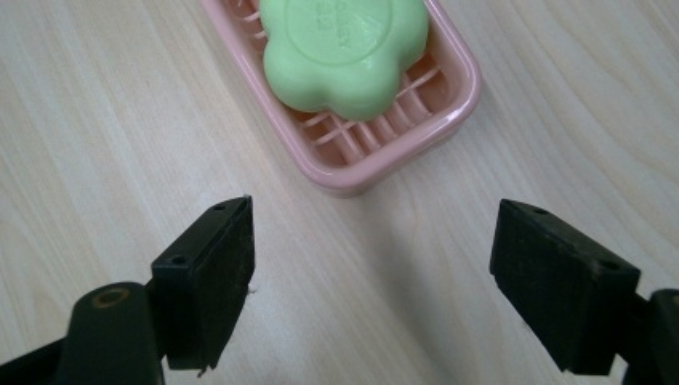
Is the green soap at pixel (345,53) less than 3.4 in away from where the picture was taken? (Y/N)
N
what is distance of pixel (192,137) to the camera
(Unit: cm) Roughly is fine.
The camera is 18 cm from pixel (192,137).
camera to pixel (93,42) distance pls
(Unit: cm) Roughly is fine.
I'd estimate 19 cm.
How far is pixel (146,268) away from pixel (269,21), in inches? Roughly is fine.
Somewhere around 5 in.
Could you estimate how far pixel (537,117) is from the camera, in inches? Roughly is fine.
Approximately 7 in.
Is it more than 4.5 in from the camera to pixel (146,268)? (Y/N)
Y
